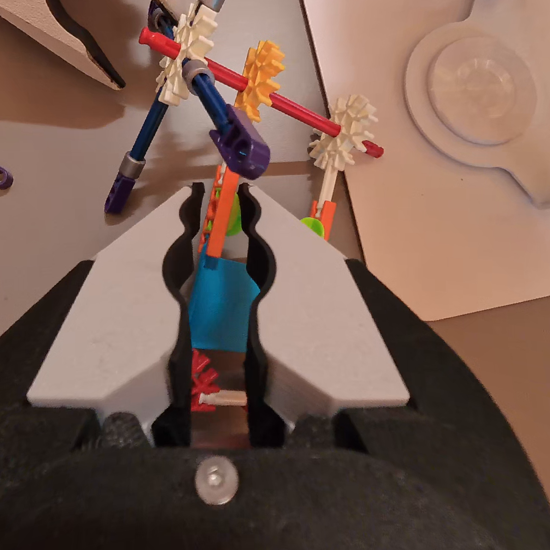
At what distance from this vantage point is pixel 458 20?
0.214m

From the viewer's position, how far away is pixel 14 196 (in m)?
0.158

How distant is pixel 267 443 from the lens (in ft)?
0.604

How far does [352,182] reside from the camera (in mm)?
196

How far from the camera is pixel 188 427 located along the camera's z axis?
0.579ft

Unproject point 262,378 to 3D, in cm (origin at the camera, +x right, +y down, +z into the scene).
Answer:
(-0.3, 1.9, 7.7)

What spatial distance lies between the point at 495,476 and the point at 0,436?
0.074m

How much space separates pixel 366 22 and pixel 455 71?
5.5 centimetres

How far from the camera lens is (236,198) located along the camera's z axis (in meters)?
0.151

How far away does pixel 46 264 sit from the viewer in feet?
0.530

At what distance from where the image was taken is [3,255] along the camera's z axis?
0.514ft

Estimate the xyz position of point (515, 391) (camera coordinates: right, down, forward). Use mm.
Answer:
(117, 55, 217)

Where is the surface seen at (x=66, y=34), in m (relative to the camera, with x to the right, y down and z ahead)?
(-0.086, -0.100, 0.130)

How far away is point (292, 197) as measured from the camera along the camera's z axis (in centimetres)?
19.1
